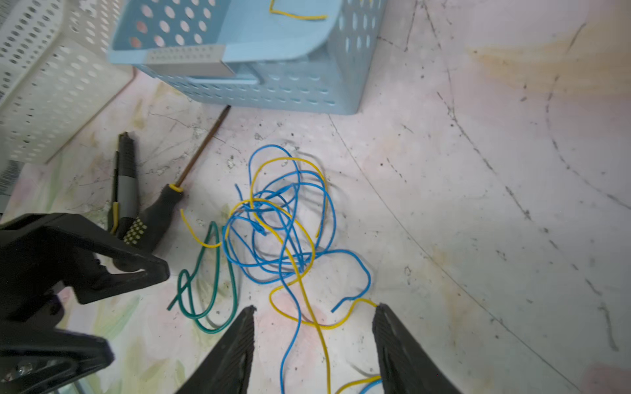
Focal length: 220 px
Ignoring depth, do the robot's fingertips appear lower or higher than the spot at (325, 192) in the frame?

lower

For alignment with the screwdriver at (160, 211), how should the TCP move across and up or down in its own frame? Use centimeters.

left: 16 centimeters and down: 3 centimeters

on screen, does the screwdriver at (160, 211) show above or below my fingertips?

above

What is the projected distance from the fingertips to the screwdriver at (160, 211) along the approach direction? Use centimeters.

13 centimeters

